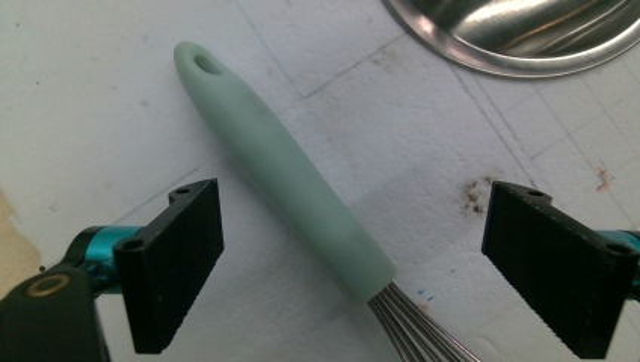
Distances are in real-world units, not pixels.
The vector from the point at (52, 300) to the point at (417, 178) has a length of 126 millimeters.
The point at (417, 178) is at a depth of 143 millimeters.
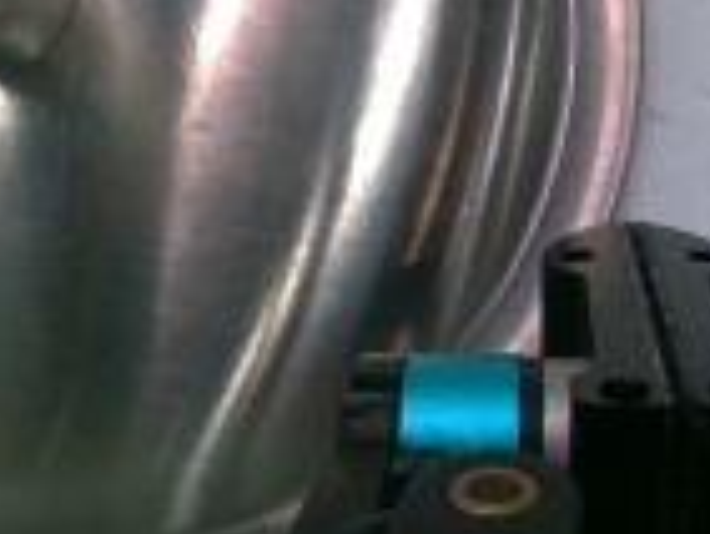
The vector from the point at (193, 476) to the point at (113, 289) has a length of 25 millimeters.
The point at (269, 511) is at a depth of 133 millimeters.
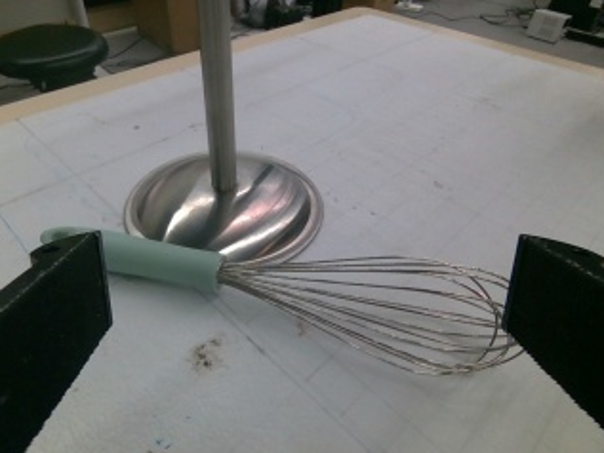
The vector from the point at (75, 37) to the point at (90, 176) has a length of 1092 millimeters.
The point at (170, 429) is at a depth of 188 millimeters.
